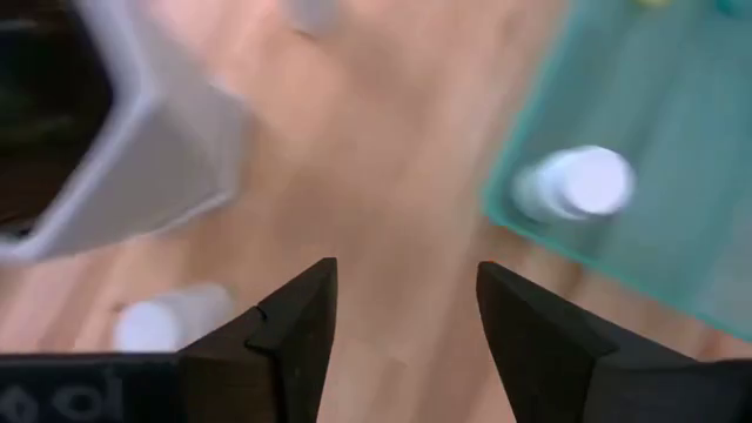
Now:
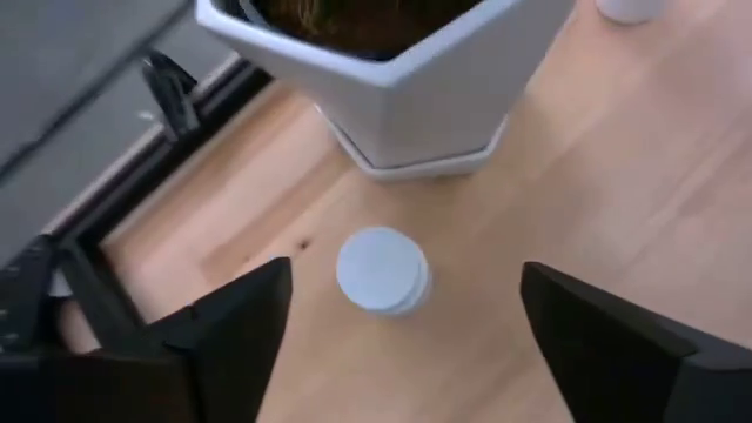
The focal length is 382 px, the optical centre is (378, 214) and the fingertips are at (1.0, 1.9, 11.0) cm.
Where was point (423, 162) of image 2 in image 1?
[178, 217]
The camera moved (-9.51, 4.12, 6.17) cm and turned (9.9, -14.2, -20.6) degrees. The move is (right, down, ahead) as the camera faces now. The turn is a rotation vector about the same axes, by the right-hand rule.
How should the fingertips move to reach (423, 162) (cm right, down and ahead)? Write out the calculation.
Match in image 1: (178, 217)
Lens distortion: small
With the camera's turn undone = (178, 217) rotated by (-9.9, 14.2, 20.6) degrees = (284, 230)
Shift in x = 284 - 423 = -139 px
Pixels from centre = 284 - 378 = -94 px
Depth = (focal length * move right - pixels from centre * move ahead) / shift = (382 * (-9.51) - (-94) * 6.17) / (-139) = (-3632.82 - (-579.98)) / (-139) = -3052.84 / (-139) = 22.0 cm
Right of the camera = (x - centre x) * depth / focal length = (423 - 378) * 22.0 / 382 = 2.6 cm
Down from the camera = (y - centre y) * depth / focal length = (162 - 214) * 22.0 / 382 = -3.0 cm
From the fingertips = (right, down, depth) - fingertips = (2.6, -3.0, 22.0) - (1.0, 1.9, 11.0) = (1.6, -4.9, 11.0) cm
Between the fingers? no
